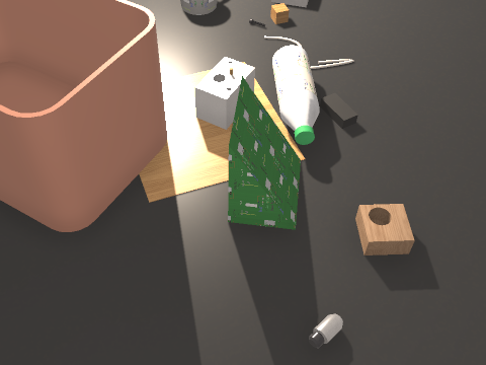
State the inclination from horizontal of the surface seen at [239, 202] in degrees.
90 degrees.

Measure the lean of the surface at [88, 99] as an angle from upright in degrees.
0 degrees.

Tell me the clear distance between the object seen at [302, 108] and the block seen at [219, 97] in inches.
1.4 inches.

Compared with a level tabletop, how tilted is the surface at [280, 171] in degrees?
58 degrees.

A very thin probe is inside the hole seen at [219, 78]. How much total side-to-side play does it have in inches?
0.8 inches.

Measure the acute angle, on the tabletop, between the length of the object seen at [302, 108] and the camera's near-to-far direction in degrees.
5 degrees.

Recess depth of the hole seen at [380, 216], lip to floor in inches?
1.1 inches.

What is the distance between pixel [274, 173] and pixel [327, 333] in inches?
9.0 inches.

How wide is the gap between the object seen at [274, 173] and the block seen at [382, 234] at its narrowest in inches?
3.3 inches.

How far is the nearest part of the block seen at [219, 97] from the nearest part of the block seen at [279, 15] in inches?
8.5 inches.

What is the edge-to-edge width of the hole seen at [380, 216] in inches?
1.2 inches.

